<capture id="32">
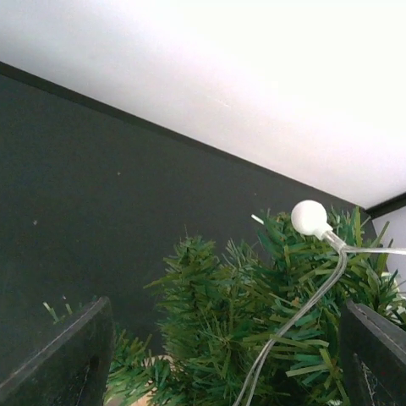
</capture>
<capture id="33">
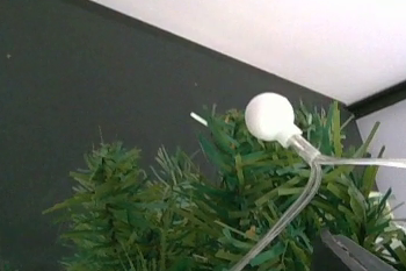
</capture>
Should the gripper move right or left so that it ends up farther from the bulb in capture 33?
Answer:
left
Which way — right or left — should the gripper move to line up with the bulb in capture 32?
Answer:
right
